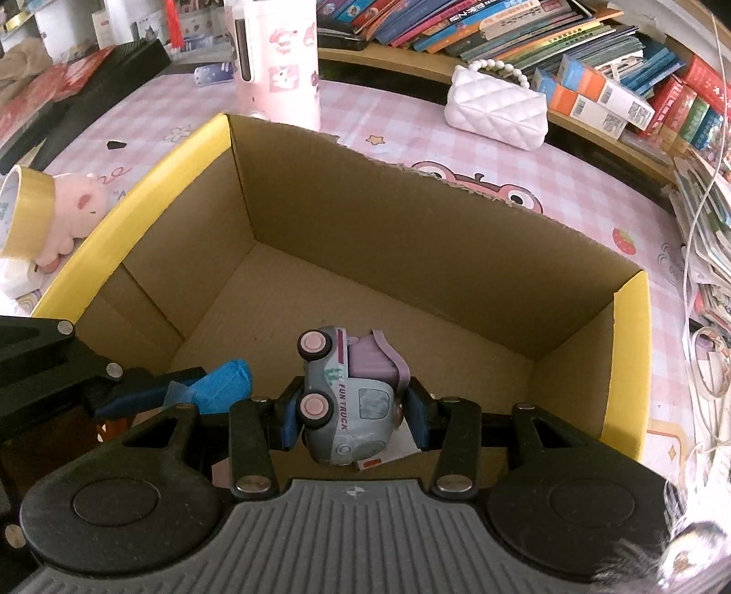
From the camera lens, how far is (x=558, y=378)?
0.163 m

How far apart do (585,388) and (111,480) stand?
0.579 ft

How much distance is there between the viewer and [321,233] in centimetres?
20.8

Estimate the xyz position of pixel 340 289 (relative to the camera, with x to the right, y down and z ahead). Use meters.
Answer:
(-0.009, -0.010, 0.238)

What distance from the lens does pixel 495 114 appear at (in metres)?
0.312

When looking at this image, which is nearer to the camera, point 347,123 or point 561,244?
point 561,244

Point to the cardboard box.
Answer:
[411,256]

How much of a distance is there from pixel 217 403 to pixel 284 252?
0.146 m

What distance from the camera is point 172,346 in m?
0.202

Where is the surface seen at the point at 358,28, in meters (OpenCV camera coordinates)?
(0.009, -0.408, 0.385)

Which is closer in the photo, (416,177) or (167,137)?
(416,177)

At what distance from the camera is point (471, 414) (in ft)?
0.282

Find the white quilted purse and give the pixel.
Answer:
(498, 110)

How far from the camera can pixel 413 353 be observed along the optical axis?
0.217 m

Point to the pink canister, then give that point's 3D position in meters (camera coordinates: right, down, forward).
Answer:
(274, 60), at (-0.066, -0.206, 0.230)

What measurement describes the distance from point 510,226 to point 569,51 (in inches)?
16.30

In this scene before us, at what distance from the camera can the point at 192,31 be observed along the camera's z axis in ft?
1.601

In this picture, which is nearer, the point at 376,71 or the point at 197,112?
the point at 197,112

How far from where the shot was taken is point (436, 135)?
1.125 ft

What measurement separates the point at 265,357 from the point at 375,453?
0.117 meters
